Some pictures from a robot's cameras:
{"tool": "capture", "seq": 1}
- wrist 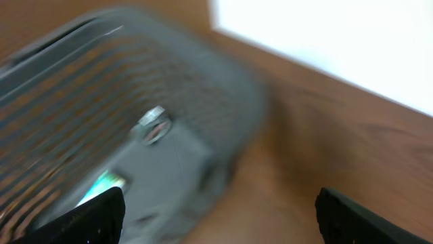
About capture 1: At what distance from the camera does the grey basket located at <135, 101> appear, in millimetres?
435
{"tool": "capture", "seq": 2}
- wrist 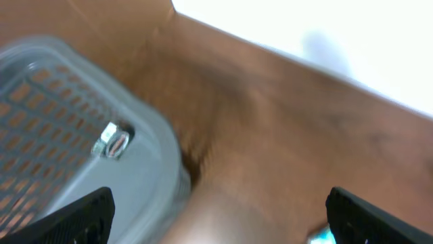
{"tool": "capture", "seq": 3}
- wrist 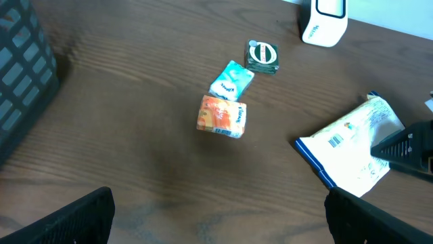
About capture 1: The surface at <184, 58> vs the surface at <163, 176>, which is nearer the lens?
surface at <184, 58>
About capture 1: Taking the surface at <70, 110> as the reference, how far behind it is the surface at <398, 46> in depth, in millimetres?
54
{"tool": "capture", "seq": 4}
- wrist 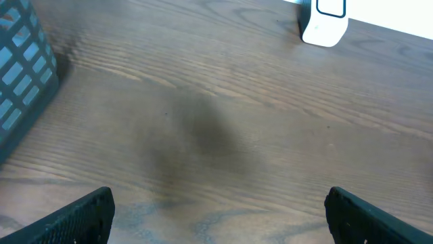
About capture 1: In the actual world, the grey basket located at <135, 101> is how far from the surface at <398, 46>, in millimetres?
511
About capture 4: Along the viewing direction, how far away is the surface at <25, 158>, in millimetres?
290
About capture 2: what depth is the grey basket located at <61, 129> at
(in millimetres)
381
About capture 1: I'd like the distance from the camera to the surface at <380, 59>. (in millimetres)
443
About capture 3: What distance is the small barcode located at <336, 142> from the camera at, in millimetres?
357
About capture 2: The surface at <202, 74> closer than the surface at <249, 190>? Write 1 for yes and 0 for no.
0
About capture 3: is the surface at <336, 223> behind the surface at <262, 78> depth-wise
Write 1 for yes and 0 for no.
0
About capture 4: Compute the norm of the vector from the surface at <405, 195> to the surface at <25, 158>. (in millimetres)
593
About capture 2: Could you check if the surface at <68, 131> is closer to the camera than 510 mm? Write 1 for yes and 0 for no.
1
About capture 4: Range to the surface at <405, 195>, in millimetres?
376
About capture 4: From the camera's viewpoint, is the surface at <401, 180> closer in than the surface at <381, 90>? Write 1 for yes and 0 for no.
1
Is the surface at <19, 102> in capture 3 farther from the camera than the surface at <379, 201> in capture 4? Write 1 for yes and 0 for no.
0
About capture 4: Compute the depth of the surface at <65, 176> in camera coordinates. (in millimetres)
290
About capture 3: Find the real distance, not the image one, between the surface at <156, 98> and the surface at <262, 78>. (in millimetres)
206
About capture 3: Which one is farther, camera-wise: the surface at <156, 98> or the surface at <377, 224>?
surface at <156, 98>
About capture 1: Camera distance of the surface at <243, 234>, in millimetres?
396
